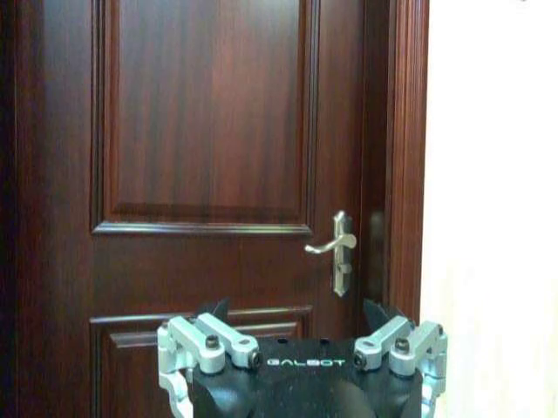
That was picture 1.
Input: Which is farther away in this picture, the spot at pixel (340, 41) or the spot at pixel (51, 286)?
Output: the spot at pixel (340, 41)
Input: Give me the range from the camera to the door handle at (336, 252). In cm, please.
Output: ~63.7 centimeters
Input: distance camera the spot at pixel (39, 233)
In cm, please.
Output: ~51.6 centimeters
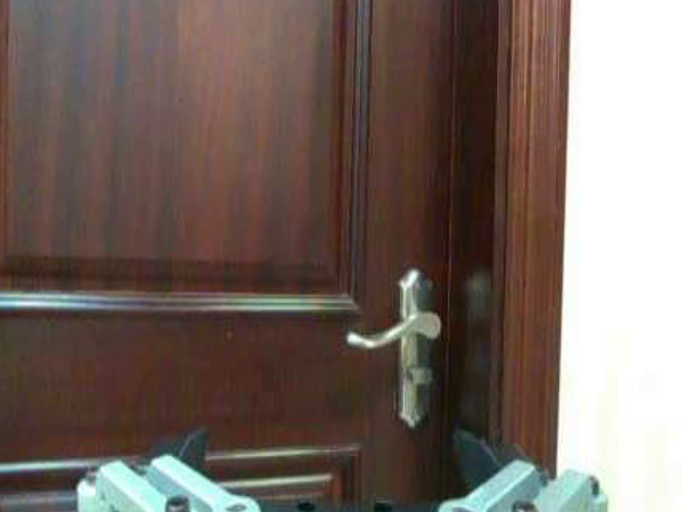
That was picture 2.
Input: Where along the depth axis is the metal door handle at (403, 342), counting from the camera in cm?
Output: ~64.1 centimeters
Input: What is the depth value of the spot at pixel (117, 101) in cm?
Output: ~55.9 centimeters
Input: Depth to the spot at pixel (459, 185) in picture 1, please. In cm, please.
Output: ~61.4 centimeters
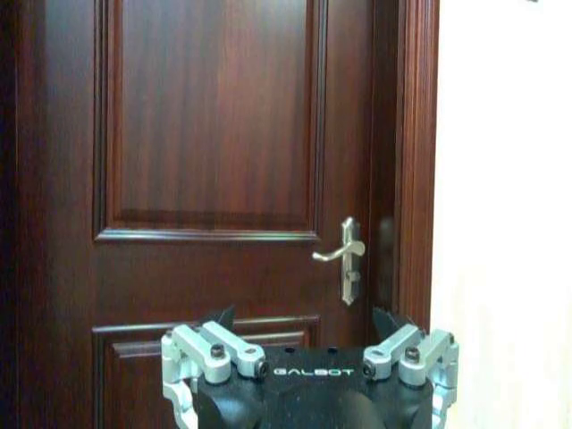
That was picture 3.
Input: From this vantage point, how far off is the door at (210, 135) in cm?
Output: ~58.5 centimeters
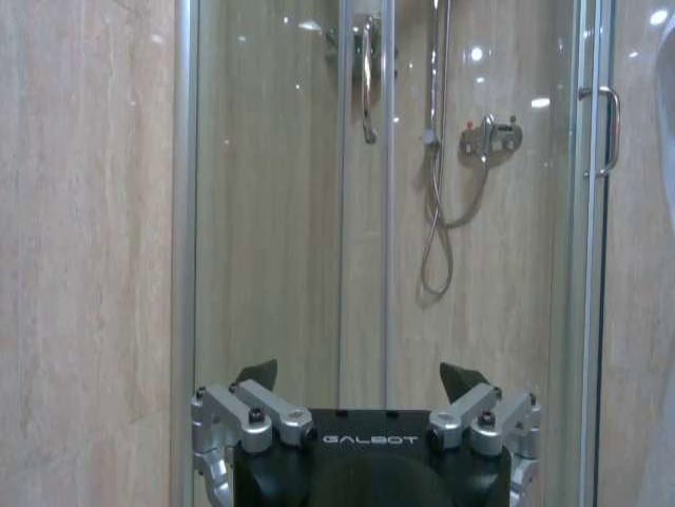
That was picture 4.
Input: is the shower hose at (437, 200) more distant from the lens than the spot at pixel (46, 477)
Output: yes
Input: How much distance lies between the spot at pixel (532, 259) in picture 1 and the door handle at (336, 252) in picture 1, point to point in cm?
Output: ~45.9 centimeters
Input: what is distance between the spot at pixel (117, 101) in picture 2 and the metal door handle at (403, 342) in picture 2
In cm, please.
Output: ~39.1 centimeters
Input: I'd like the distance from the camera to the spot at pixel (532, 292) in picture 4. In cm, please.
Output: ~116.0 centimeters
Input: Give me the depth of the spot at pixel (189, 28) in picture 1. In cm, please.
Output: ~57.5 centimeters
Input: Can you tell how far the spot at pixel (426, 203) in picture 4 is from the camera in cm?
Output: ~130.1 centimeters
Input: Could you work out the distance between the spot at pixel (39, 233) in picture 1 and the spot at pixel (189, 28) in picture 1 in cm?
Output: ~40.3 centimeters
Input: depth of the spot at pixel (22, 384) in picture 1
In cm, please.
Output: ~51.2 centimeters
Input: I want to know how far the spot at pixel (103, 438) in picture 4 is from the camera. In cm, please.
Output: ~59.6 centimeters
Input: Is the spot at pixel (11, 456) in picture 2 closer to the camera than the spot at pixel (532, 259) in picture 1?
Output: yes
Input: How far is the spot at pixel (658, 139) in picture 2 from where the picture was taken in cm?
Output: ~65.2 centimeters
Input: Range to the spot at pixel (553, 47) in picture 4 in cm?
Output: ~115.6 centimeters
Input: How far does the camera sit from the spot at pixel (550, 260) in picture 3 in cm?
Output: ~66.2 centimeters
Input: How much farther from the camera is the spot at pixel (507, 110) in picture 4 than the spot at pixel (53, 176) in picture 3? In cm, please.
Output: 67.8 centimeters
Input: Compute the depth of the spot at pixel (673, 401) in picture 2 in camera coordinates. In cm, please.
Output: ~65.5 centimeters
